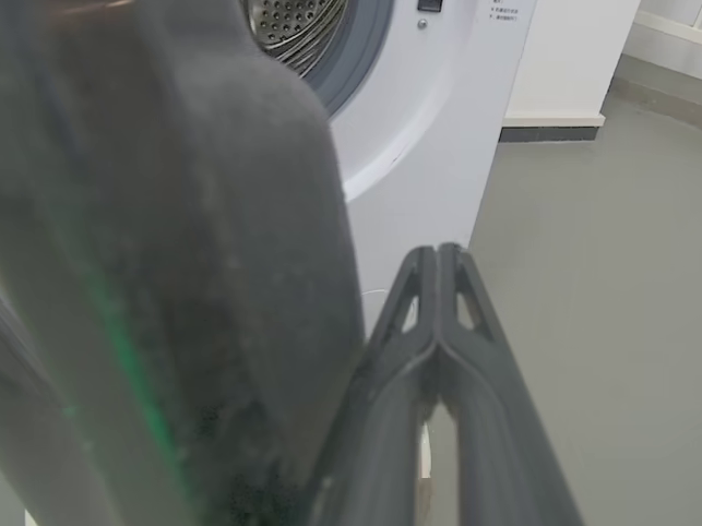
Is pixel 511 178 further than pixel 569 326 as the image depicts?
Yes

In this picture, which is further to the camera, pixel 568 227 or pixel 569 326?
pixel 568 227

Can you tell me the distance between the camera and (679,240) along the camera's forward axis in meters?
1.04

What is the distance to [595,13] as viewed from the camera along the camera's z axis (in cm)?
112.0

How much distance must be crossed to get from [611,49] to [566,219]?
1.581 ft

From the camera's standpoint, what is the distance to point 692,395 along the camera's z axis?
75.1cm

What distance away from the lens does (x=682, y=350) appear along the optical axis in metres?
0.82

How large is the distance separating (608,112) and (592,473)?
1.19 metres

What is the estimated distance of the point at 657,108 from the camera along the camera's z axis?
1.55m

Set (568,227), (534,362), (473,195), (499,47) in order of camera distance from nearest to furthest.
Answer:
(499,47) < (473,195) < (534,362) < (568,227)

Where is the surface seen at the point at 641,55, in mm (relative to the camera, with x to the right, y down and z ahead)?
(1056, -765, 1776)

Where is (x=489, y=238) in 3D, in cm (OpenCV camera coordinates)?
(26.5, -4.7, 100.9)

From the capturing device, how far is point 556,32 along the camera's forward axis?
44.44 inches

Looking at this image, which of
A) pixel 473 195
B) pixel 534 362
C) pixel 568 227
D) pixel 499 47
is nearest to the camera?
pixel 499 47

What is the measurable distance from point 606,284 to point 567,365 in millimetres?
226

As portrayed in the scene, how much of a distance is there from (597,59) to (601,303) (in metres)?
0.67

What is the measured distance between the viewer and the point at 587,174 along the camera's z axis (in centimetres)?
121.8

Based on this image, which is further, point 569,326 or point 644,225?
point 644,225

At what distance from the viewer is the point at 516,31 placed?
469mm

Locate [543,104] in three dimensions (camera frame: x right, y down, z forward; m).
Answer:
(0.469, -0.392, 1.246)

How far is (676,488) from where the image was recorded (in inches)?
25.40

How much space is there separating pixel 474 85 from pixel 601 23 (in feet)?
2.87

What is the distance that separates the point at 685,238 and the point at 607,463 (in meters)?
0.62
